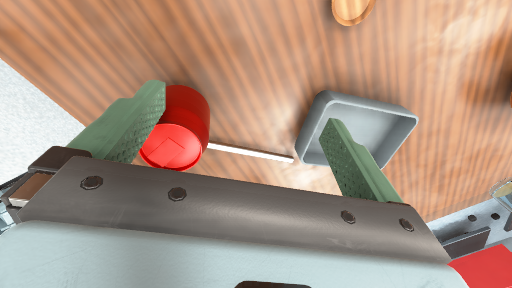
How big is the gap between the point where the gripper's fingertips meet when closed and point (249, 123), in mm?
78

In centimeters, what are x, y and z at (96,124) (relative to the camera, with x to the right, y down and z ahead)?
(-6.6, -0.8, 9.0)

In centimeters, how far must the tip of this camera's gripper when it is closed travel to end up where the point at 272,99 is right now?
7.3

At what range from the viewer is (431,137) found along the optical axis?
0.920 ft

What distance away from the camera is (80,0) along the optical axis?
0.151 metres

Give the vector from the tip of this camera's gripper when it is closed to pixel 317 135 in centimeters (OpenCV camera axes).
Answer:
(7.4, 1.2, 9.7)

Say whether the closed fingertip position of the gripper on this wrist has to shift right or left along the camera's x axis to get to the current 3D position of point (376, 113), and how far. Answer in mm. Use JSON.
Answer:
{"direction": "right", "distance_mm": 138}

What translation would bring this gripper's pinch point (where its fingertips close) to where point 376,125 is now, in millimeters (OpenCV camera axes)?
(143, 0, 101)

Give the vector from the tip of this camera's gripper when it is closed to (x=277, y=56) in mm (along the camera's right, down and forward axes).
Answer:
(24, -56, 42)

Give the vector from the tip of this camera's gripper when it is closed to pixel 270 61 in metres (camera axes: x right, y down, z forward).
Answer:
(0.017, -0.052, 0.043)

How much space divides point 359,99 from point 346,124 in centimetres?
3.7

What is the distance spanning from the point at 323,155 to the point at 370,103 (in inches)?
3.01

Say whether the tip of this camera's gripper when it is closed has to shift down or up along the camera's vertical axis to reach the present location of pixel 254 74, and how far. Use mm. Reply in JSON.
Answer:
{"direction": "up", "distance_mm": 42}

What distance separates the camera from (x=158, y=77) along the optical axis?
189 millimetres

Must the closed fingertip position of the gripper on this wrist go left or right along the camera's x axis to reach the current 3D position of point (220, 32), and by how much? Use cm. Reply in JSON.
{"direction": "left", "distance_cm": 2.4}

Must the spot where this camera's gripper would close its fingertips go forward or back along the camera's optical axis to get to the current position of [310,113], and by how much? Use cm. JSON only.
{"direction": "forward", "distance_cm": 7.1}

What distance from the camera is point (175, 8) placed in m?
0.162

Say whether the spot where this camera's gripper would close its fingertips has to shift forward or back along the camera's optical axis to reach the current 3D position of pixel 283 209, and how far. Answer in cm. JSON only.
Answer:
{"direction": "back", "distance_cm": 8.8}

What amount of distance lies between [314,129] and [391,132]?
4.25 inches

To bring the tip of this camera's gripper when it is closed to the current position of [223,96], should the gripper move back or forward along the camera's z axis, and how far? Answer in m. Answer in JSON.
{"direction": "forward", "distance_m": 0.057}
